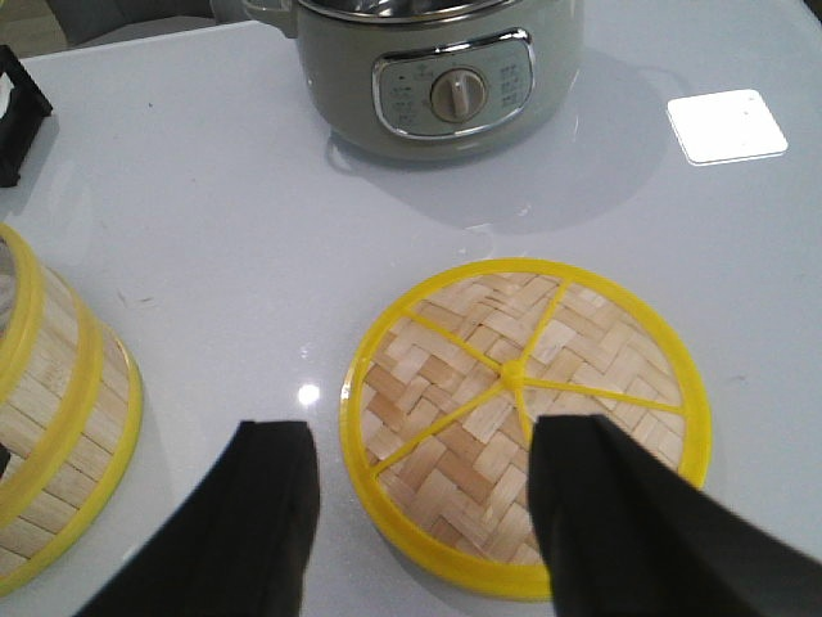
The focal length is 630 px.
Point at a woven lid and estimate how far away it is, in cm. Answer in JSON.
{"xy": [501, 343], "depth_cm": 39.7}
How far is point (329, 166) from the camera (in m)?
0.580
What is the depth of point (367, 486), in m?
0.375
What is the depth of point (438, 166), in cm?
55.9
